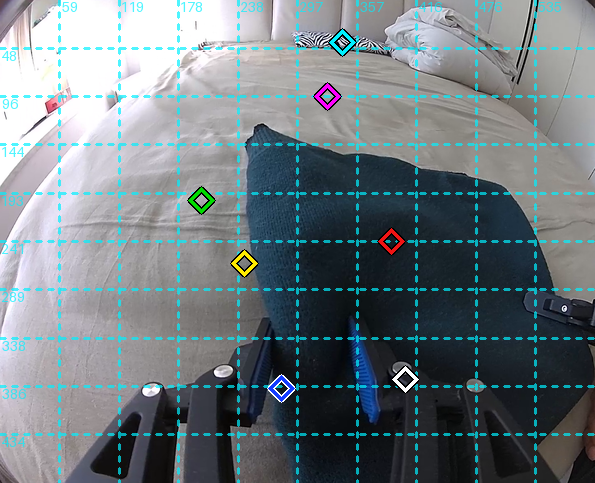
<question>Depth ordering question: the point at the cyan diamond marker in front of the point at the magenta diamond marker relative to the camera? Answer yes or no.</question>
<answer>no</answer>
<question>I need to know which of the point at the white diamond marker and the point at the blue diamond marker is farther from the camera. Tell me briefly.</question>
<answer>The point at the blue diamond marker is further away.</answer>
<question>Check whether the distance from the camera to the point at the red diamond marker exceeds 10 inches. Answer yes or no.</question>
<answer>no</answer>
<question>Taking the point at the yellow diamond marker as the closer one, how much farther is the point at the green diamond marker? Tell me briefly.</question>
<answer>1.4 inches.</answer>
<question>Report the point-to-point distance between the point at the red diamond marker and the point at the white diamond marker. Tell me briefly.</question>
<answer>Somewhere around 3.3 inches.</answer>
